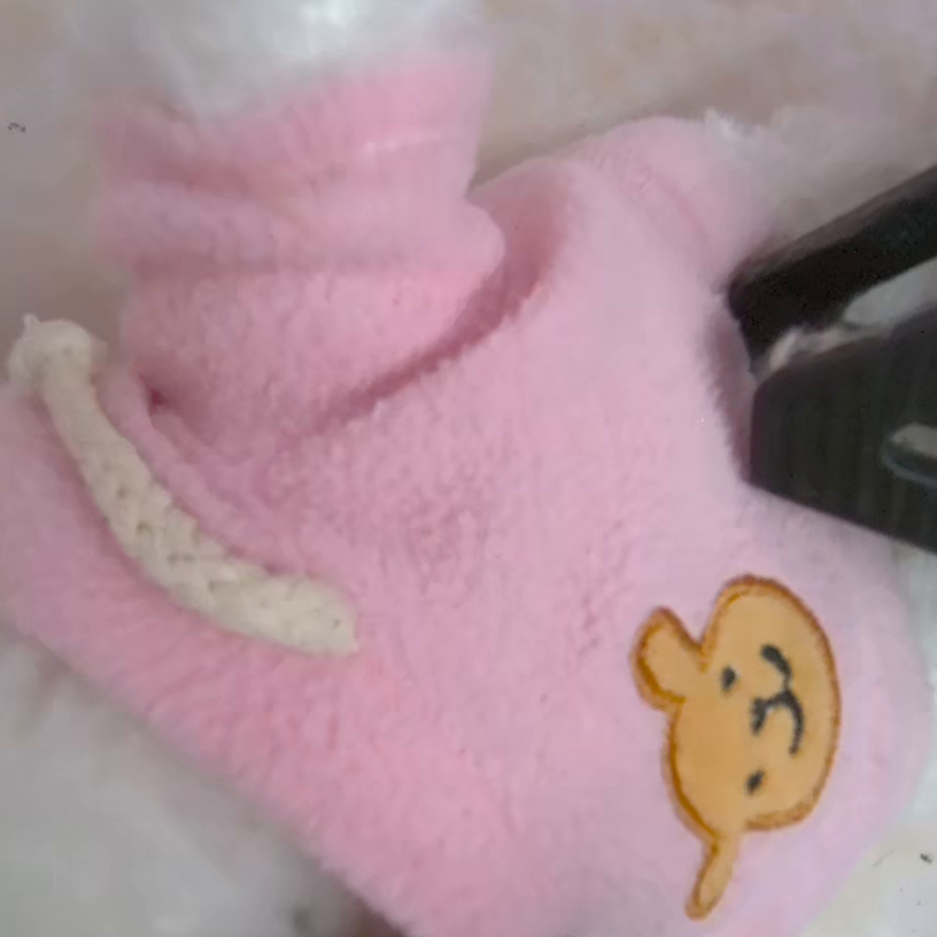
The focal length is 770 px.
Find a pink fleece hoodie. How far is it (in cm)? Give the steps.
Position in the image: (585, 728)
Edge pixels: (104, 114), (844, 875)
Span in pixels = sqrt((844 - 104)^2 + (875 - 114)^2) = 1061 px
Real span: about 13.0 cm
Distance = focal length * real span / span in pixels = 770 * 13.0 / 1061 = 9.4 cm
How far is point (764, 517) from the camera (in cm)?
10.4
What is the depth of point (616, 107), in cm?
21.3
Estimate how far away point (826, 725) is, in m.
0.10
